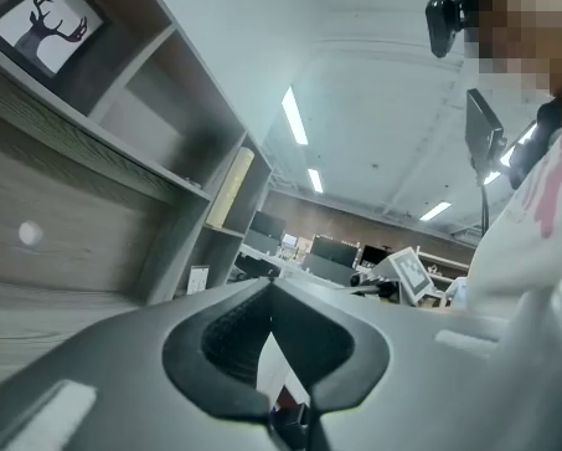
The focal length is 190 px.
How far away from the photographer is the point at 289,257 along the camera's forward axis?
2728mm

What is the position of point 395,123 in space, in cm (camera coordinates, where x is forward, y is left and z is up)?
(199.2, -151.1, 124.7)

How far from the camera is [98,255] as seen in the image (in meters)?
0.328

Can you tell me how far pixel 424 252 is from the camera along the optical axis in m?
4.406

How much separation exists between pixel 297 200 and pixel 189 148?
17.255ft

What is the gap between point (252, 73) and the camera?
0.556 metres

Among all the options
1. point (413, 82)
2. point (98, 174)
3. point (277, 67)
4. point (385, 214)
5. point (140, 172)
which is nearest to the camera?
point (98, 174)

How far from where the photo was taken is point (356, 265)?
2474 mm

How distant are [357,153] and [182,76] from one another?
126.41 inches

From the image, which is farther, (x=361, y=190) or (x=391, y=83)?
(x=361, y=190)

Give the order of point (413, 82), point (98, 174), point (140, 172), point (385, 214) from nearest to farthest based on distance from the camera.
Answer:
point (98, 174) < point (140, 172) < point (413, 82) < point (385, 214)

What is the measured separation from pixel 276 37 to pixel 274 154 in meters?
3.576

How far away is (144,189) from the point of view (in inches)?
14.56

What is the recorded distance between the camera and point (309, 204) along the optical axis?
550.4 centimetres

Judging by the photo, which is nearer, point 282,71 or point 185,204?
point 185,204

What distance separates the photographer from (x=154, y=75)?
0.271m

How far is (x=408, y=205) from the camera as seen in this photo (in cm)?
405.9

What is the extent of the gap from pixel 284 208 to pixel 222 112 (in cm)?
528.7

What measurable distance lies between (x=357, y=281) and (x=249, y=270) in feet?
9.672

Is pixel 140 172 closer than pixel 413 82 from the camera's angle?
Yes

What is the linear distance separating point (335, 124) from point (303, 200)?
3202 millimetres

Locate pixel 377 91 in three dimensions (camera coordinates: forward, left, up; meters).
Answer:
(1.628, -1.121, 1.438)

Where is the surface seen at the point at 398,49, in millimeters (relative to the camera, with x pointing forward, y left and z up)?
(1056, -1105, 1492)
